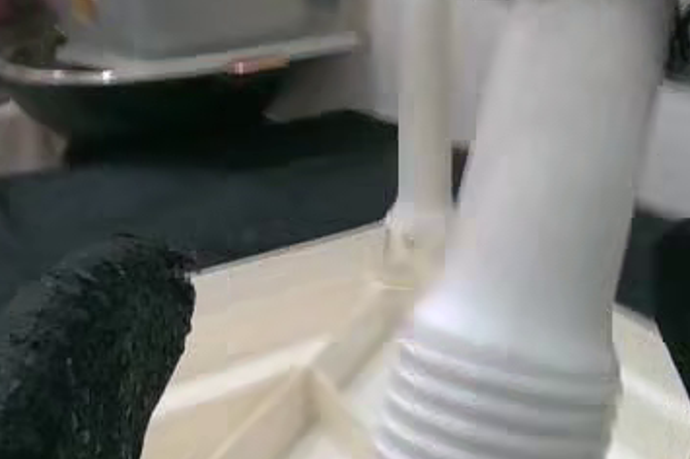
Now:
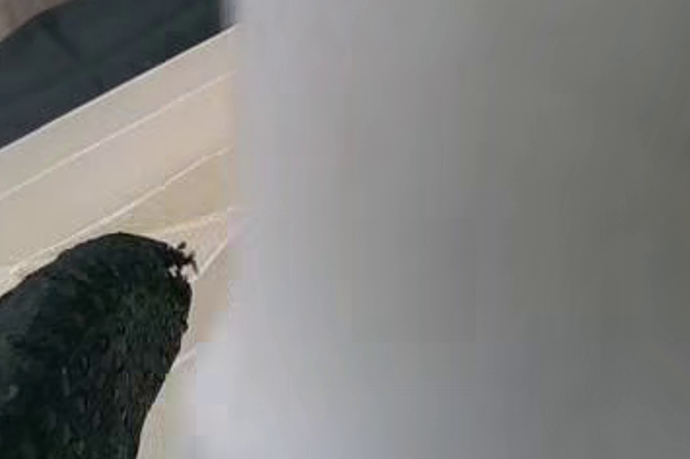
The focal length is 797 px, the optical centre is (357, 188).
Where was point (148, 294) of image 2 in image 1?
on the gripper
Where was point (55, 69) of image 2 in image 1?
out of view
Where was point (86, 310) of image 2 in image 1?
on the gripper
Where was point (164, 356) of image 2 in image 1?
on the gripper
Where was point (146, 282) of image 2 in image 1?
on the gripper
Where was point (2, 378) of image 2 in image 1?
on the gripper
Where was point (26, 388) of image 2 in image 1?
on the gripper
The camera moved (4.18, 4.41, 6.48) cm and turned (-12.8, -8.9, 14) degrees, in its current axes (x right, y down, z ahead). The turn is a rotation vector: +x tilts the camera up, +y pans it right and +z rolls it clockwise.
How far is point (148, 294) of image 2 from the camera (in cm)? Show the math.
Match in image 1: it moves with the camera, so can't triangulate
Depth by eye ≈ 8.9 cm
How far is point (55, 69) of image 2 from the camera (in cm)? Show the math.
Match in image 1: out of view, so can't triangulate
Depth by eye ≈ 55.1 cm
